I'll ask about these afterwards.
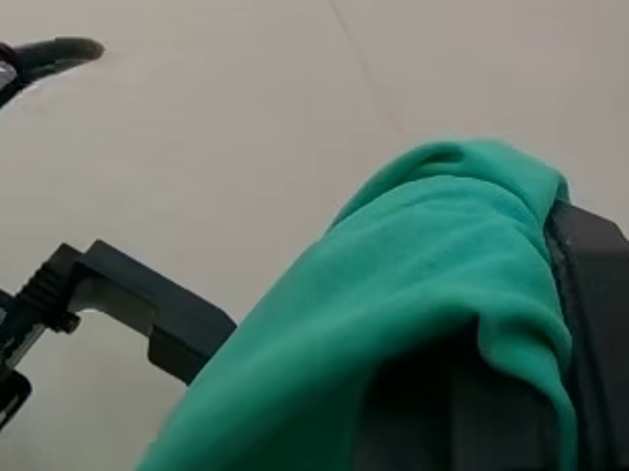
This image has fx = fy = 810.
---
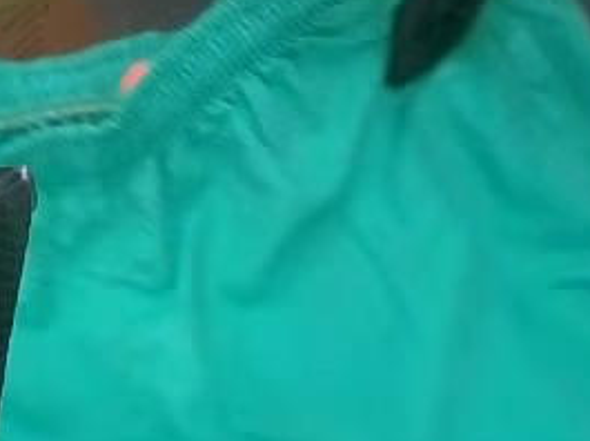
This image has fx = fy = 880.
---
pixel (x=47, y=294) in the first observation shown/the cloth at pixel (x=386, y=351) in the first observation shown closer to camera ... cloth at pixel (x=386, y=351) in the first observation shown
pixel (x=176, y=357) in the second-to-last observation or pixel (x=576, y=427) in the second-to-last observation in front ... pixel (x=576, y=427) in the second-to-last observation
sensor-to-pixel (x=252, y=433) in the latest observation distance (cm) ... 33
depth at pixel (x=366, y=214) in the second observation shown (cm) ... 35
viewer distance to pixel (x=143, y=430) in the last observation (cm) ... 34
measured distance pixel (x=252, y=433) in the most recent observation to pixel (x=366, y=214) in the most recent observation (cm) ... 9
